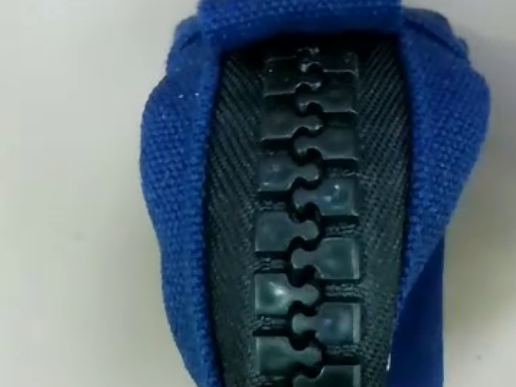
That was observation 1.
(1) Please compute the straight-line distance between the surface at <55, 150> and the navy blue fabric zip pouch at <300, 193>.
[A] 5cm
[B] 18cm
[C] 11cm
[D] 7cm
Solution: C
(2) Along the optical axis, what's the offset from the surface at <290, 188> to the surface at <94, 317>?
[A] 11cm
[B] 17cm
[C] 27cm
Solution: A
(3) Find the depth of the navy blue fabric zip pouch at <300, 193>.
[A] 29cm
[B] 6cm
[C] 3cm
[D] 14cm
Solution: B
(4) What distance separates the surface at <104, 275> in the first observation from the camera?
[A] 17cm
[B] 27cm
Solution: A
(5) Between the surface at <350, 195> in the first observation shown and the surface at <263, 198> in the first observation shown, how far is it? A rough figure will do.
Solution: 1cm
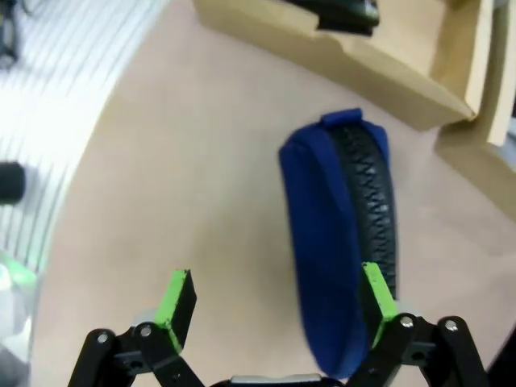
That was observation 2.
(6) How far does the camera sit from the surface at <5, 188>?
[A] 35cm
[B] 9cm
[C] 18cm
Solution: A
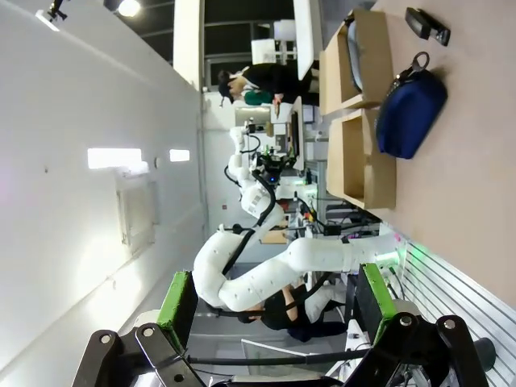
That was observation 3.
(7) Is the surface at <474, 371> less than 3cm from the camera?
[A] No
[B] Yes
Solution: A
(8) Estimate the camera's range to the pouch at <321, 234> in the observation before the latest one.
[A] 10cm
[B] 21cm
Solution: B
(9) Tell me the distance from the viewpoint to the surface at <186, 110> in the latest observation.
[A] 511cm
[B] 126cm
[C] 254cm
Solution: A
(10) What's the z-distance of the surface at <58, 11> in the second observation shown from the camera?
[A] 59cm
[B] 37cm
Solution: B
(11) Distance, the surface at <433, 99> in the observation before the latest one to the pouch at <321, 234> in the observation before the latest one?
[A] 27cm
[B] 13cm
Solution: B
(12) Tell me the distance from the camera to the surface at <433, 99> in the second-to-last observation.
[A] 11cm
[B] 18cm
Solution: B
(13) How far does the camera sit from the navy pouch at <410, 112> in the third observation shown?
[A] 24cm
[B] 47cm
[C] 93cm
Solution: B
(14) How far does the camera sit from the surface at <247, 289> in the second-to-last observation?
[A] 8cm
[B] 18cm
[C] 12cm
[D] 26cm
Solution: D
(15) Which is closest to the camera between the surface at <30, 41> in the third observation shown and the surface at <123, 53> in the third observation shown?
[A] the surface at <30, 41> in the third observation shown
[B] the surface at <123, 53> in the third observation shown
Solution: A
